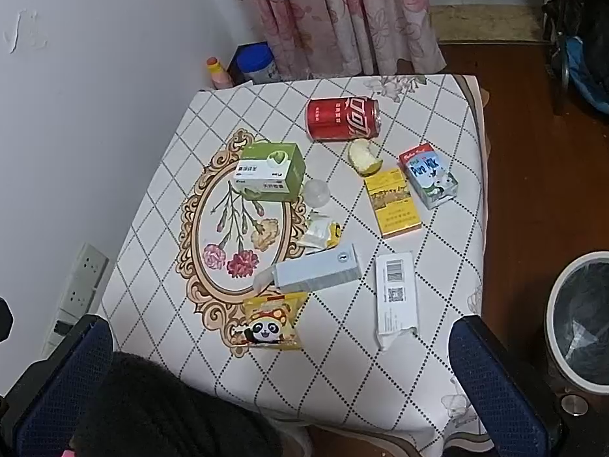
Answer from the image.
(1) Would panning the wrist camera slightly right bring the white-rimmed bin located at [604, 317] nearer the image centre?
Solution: yes
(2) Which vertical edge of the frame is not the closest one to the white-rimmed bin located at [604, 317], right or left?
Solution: left
